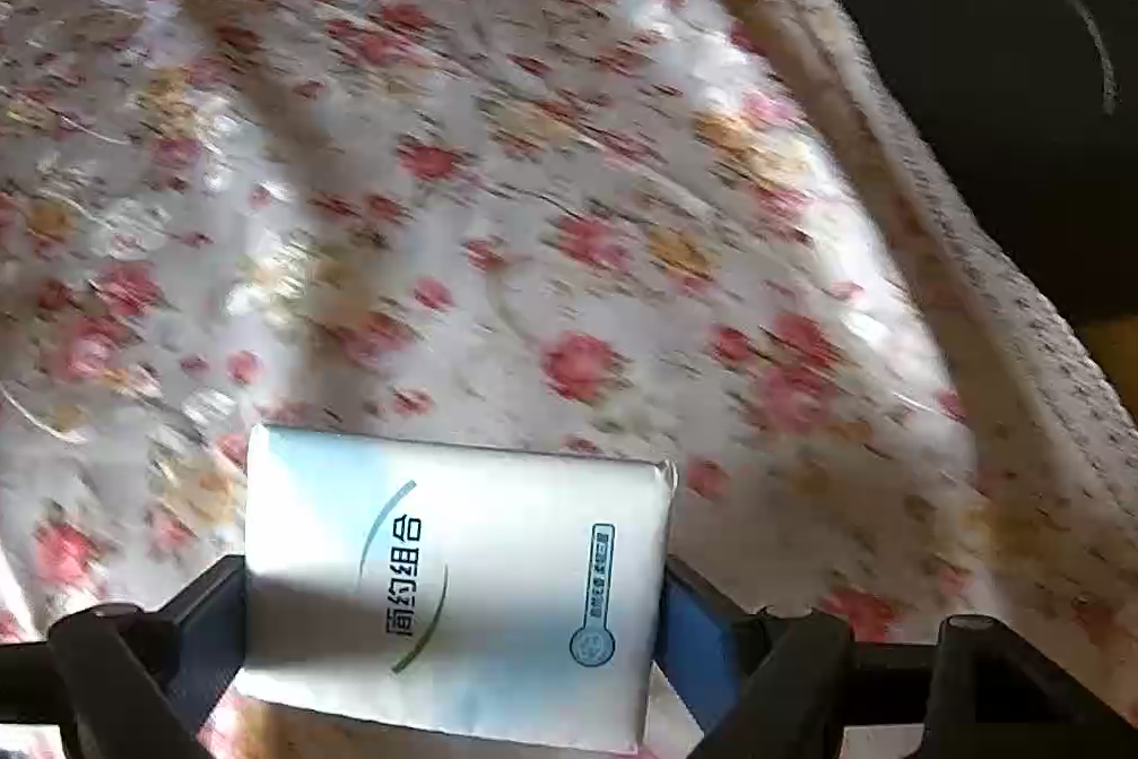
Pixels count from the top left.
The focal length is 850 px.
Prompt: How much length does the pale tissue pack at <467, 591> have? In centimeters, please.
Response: 6.2 cm

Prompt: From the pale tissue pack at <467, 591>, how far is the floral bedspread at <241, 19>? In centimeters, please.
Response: 35.4 cm

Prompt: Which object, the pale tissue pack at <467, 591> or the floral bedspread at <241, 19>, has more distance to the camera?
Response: the floral bedspread

